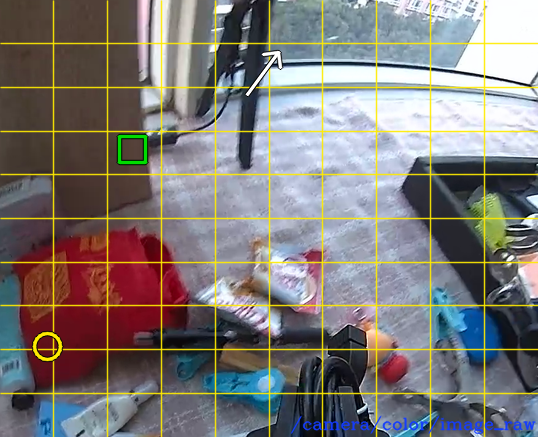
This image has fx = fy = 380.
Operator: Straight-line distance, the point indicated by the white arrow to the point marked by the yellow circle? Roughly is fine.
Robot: ~428 millimetres.
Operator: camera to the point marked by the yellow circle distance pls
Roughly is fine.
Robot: ~196 millimetres.
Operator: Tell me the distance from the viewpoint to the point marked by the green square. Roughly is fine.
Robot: ~284 millimetres.
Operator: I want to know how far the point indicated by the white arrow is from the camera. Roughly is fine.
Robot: ~471 millimetres.
